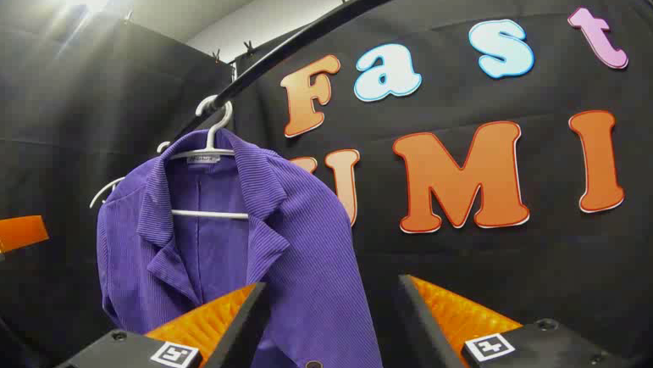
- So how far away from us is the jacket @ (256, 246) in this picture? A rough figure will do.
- About 30 cm.
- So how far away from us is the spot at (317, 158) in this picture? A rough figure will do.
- About 97 cm.
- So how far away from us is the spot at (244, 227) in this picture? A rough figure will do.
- About 37 cm.
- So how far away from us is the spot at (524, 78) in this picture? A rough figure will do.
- About 56 cm.
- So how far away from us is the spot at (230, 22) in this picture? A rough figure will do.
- About 202 cm.
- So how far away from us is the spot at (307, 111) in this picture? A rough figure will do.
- About 101 cm.
